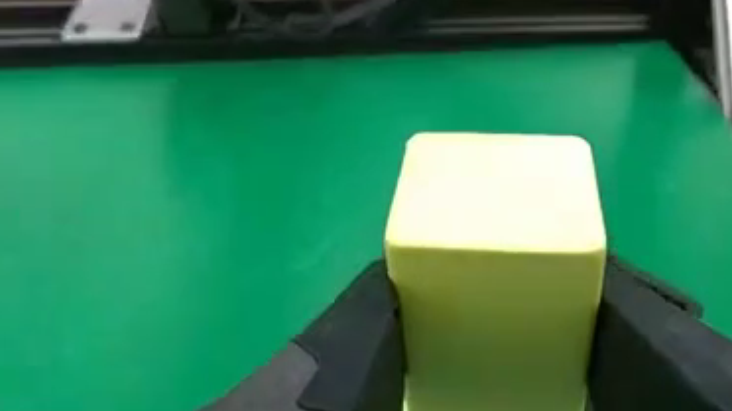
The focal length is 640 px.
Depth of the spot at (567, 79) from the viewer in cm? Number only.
43
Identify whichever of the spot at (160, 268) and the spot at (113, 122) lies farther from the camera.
spot at (113, 122)
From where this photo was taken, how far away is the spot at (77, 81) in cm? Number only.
44
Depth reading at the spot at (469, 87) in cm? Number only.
43
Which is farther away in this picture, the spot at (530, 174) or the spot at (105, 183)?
spot at (105, 183)
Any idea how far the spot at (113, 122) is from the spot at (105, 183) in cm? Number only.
5
